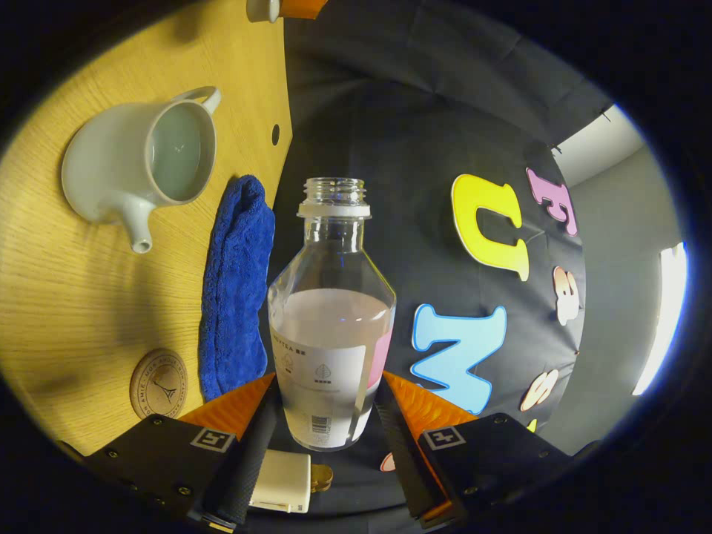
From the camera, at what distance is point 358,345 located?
0.086 metres

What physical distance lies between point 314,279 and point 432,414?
0.285 feet

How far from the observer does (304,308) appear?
0.085 m

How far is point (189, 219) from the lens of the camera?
21.6 cm

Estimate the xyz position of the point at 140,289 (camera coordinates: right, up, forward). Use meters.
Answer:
(-0.183, -0.021, 0.141)

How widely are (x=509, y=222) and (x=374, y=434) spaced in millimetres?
829

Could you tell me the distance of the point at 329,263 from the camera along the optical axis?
0.093 m

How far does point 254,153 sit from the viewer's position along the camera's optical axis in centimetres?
38.2

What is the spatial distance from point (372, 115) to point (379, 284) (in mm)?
851

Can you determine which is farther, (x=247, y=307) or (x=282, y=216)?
(x=282, y=216)

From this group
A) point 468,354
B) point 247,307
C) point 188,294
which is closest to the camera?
point 188,294

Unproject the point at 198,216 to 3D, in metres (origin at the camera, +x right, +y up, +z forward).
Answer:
(-0.189, 0.071, 0.236)

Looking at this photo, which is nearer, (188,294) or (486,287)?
(188,294)

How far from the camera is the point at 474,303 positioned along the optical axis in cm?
58.5

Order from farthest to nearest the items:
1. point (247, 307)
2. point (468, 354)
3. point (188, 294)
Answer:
point (468, 354) > point (247, 307) > point (188, 294)

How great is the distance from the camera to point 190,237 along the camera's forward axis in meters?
0.223

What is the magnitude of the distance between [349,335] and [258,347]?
334 millimetres

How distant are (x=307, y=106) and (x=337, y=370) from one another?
90.9cm

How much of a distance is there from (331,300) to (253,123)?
1.449ft

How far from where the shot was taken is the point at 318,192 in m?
0.090

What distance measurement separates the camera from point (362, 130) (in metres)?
0.659

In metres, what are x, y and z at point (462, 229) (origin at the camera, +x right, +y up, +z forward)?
(0.301, 0.119, 0.614)

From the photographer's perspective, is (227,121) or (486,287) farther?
(486,287)
